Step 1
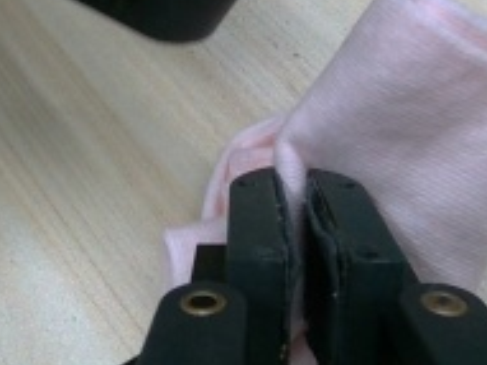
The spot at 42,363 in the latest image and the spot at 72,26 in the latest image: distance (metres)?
0.094 m
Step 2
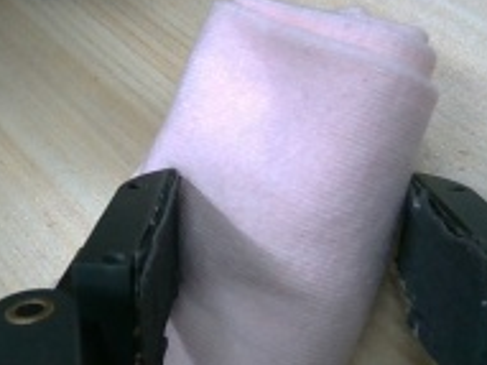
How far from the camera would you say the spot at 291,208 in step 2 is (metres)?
0.085 m
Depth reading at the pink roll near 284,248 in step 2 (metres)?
0.086 m
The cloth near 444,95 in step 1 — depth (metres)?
0.081 m
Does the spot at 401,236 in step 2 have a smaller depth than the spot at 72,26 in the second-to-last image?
yes
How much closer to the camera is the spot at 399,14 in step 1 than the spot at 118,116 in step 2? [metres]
0.058 m
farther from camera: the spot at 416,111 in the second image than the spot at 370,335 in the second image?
no
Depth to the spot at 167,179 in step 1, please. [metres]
0.140 m
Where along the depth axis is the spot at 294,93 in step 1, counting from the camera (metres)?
0.145 m
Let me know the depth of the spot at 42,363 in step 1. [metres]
0.126 m
